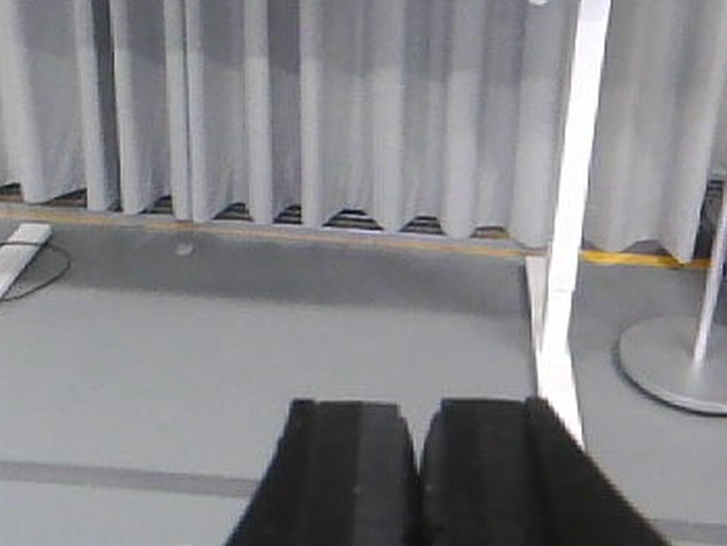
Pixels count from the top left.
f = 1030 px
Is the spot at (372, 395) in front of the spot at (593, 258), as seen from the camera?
Yep
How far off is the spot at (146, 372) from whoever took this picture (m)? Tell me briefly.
Close to 1.77 metres.
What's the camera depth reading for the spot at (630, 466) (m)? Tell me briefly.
Depth: 1.58 metres.
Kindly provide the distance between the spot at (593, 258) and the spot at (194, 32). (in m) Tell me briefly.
roughly 0.95 metres
